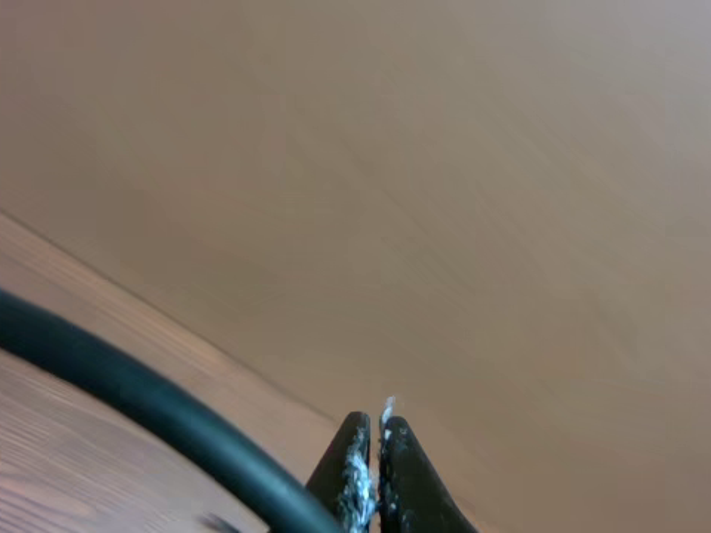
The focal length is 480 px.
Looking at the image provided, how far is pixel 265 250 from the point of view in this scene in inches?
23.98

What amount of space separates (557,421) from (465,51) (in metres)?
0.51

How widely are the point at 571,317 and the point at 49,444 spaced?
60.2 cm

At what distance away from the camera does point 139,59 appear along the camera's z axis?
19.88 inches

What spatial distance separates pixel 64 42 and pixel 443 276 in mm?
478

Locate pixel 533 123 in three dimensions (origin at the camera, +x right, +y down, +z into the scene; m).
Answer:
(0.168, -0.135, 0.443)

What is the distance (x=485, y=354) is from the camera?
620mm

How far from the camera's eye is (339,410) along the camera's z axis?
754 mm

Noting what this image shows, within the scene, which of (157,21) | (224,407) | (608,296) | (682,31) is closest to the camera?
(682,31)

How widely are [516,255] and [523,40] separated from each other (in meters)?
0.22

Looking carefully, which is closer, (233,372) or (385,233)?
(385,233)

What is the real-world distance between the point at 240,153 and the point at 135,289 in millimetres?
294

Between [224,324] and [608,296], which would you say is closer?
[608,296]

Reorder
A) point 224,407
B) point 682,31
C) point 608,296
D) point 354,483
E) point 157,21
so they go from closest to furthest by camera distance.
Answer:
point 354,483 → point 682,31 → point 157,21 → point 608,296 → point 224,407

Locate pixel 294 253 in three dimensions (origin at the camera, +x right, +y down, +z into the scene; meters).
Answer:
(-0.075, -0.016, 0.602)

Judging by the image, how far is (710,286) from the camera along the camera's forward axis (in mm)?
489

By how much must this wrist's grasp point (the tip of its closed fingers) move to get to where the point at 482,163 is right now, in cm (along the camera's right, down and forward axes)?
(12.3, -13.7, 38.2)

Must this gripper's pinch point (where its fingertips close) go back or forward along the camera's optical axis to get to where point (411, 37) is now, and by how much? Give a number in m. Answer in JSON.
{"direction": "forward", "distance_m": 0.334}

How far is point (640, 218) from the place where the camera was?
0.47 m

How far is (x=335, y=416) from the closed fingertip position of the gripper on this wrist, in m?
0.70

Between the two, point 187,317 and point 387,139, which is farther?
point 187,317

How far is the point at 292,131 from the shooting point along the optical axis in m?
0.51

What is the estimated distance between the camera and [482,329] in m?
0.60

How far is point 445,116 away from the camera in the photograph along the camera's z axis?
46.0 cm

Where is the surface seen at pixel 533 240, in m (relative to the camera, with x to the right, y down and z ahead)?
(0.194, -0.028, 0.511)

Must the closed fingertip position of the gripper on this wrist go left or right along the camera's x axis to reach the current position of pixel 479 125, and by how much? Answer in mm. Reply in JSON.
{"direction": "right", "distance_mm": 115}

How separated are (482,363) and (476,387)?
48 millimetres
